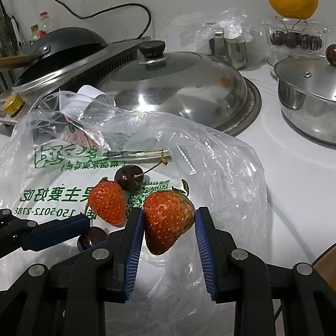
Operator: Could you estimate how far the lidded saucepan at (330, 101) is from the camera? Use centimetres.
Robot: 16.3
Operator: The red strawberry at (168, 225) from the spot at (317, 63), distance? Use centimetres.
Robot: 26.9
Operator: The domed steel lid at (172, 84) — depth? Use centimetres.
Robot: 27.7
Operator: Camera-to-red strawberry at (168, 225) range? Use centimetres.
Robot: 11.4
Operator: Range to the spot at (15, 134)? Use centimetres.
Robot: 20.9
